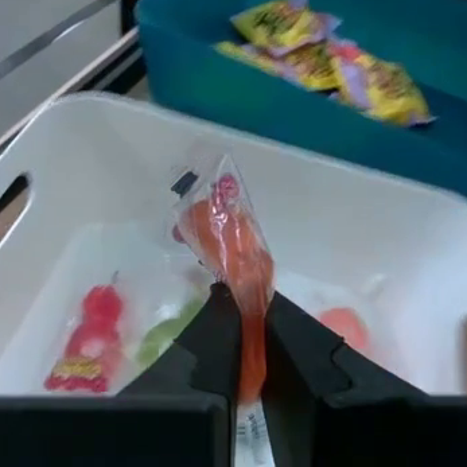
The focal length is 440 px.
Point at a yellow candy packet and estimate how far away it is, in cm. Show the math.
Pixel: (377, 85)
Endpoints: (333, 66), (430, 113)
Apparent span = √((430 − 333)² + (113 − 66)²) = 108 px
Actual span ≈ 8.6 cm
Distance = focal length × actual span ÷ apparent span = 440 × 8.6 ÷ 108 = 35.0 cm
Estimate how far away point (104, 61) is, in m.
0.31
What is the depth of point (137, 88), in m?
0.32
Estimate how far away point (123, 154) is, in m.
0.21
